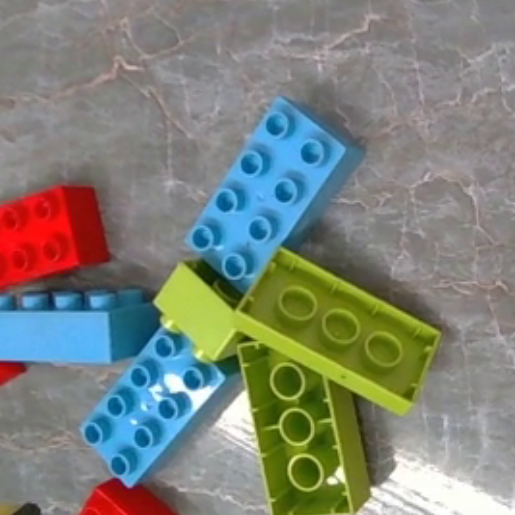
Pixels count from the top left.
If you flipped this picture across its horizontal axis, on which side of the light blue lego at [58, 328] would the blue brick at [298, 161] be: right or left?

right

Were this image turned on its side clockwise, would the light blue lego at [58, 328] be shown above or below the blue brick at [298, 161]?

above

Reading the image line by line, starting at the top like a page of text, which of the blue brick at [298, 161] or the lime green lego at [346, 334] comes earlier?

the blue brick

